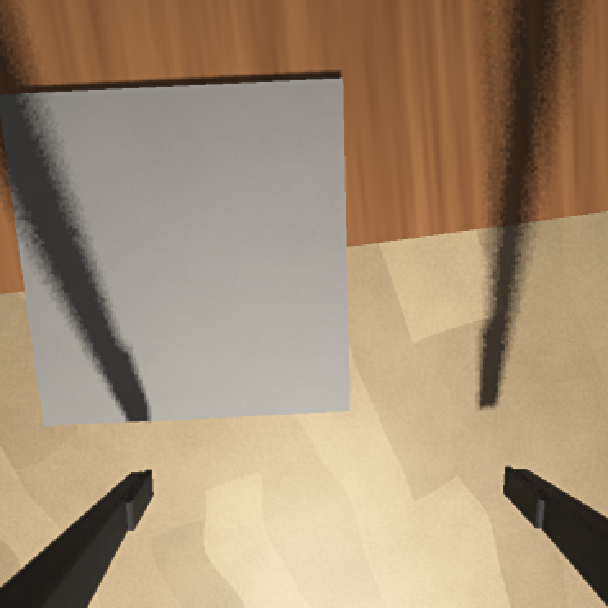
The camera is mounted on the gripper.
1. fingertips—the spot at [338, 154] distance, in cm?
Around 8.3 centimetres.
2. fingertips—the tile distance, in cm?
Around 7.1 centimetres.
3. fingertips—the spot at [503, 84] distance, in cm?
Around 11.1 centimetres.
